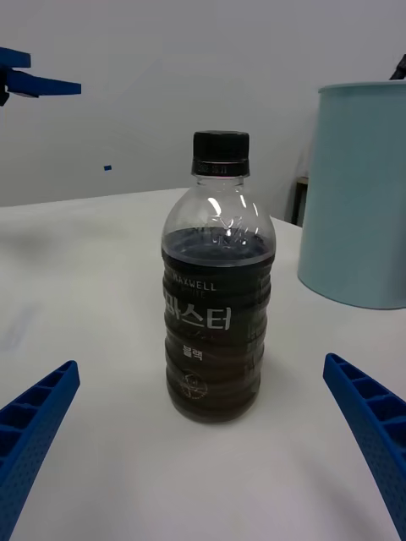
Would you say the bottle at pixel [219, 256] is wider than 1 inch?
yes

